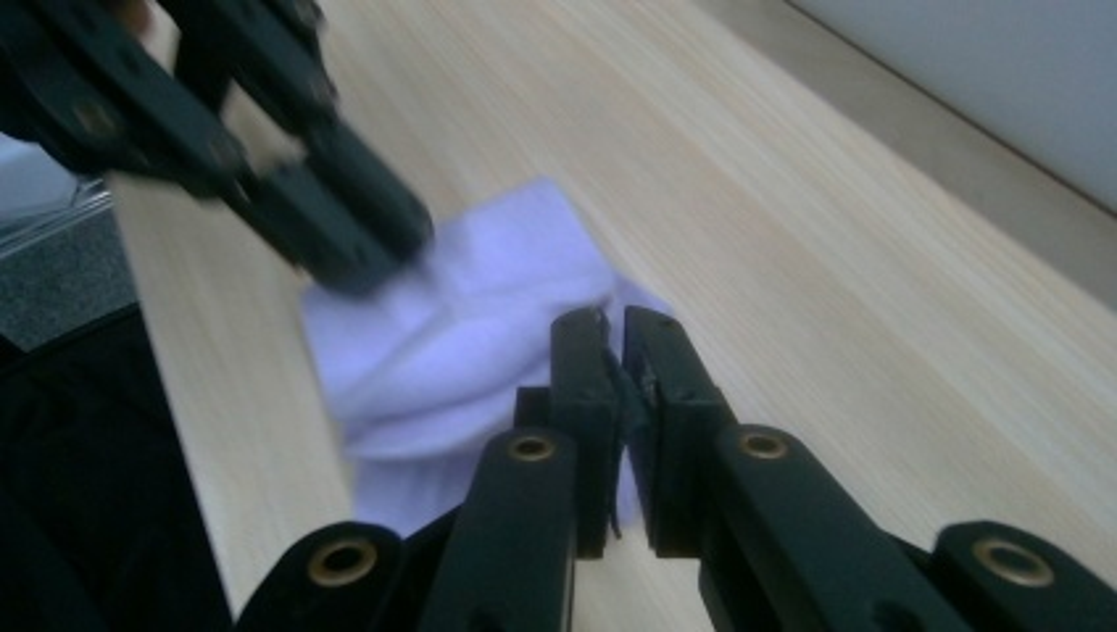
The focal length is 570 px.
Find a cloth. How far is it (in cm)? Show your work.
Location: (478, 285)
Opposite edges: (344, 433), (576, 222)
Size in the image = √((576 − 344)² + (433 − 222)²) = 314 px
Actual size ≈ 9.5 cm
Depth = focal length × actual size ÷ size in the image = 570 × 9.5 ÷ 314 = 17.2 cm
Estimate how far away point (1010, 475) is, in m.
0.15
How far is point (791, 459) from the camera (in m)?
0.07
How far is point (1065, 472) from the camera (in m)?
0.15
